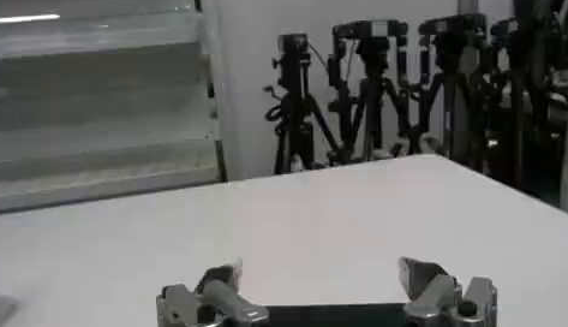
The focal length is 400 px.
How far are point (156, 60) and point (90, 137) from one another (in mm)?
349

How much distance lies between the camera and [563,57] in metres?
1.452

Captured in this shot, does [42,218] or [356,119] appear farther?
[356,119]

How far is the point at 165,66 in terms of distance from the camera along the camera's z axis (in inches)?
55.08

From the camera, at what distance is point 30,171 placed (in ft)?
4.224

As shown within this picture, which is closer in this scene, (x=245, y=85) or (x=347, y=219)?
(x=347, y=219)

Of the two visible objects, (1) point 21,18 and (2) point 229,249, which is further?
(1) point 21,18

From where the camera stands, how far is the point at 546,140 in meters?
1.218

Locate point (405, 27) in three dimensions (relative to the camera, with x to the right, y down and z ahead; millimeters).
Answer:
(407, -453, 1323)

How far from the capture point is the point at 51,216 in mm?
686

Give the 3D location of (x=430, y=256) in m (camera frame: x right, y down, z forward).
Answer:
(0.162, 0.102, 0.422)

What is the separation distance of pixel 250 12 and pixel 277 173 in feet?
2.049

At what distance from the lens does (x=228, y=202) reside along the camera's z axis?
655 mm

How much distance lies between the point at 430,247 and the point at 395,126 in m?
1.085

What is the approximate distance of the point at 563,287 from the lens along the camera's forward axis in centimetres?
33.9

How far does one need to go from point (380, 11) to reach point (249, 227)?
4.554 feet

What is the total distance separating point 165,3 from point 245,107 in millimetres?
454

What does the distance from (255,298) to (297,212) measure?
0.211m

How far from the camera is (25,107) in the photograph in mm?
1374

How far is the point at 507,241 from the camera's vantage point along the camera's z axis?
0.433 meters

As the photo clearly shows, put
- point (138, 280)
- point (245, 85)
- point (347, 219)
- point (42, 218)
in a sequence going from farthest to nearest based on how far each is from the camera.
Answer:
point (245, 85), point (42, 218), point (347, 219), point (138, 280)

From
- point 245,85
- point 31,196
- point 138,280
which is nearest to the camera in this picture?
point 138,280

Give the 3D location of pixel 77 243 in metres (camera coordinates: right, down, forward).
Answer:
(-0.286, 0.112, 0.568)
